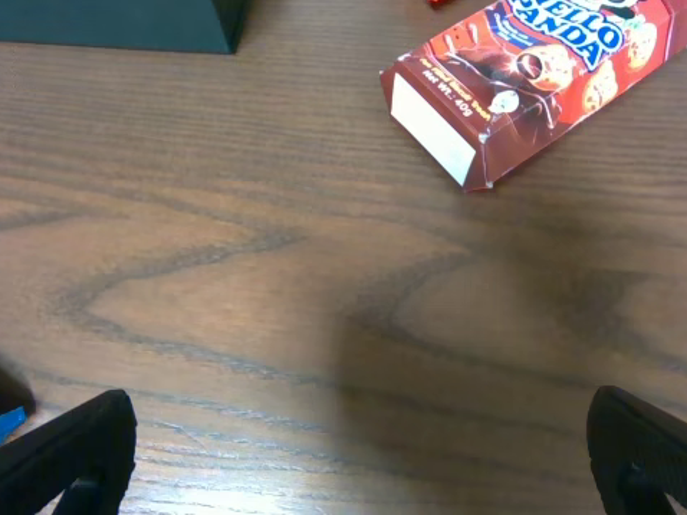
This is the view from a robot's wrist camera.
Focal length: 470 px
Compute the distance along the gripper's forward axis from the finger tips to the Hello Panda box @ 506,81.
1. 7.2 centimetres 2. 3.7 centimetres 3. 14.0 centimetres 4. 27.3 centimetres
3
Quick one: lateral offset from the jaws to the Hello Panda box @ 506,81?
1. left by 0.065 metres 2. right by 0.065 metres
2
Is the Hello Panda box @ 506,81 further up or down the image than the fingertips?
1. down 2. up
2
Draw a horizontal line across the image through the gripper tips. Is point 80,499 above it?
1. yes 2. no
2
